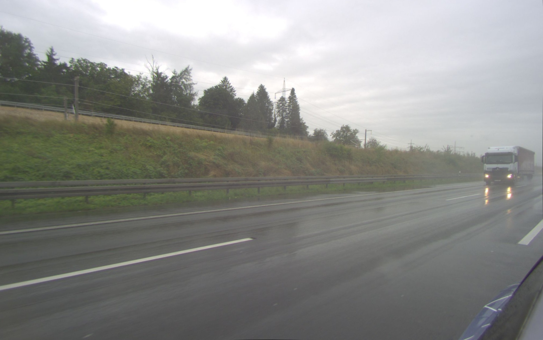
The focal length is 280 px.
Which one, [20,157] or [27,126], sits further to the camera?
[27,126]

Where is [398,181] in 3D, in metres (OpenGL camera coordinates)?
(11.96, -1.29, -25.74)

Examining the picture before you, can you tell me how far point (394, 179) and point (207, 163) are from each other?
17409 mm

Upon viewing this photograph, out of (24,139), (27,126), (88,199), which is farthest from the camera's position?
(27,126)

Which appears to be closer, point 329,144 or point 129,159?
point 129,159

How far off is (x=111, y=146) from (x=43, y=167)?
3909 millimetres

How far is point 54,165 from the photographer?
1201cm

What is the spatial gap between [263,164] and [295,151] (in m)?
5.57

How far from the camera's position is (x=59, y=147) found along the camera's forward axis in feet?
45.1

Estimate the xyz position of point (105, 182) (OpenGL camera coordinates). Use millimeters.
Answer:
(-6052, -568, -10495)

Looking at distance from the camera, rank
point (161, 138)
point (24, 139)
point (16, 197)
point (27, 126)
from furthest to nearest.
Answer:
1. point (161, 138)
2. point (27, 126)
3. point (24, 139)
4. point (16, 197)

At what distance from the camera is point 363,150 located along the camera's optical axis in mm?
36365

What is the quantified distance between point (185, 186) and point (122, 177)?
3.53 m

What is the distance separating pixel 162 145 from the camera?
1772cm

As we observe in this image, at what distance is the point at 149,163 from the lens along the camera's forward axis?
14957mm

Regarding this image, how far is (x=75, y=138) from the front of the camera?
14974 mm

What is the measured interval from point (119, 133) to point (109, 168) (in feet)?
16.2

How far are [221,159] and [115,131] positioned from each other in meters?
6.59

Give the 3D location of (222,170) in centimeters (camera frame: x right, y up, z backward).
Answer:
(-287, -21, -1769)

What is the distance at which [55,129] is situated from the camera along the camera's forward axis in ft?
51.1

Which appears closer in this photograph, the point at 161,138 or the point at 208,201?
the point at 208,201

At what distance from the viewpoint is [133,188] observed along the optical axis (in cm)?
1098

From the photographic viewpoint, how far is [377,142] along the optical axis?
3431 centimetres
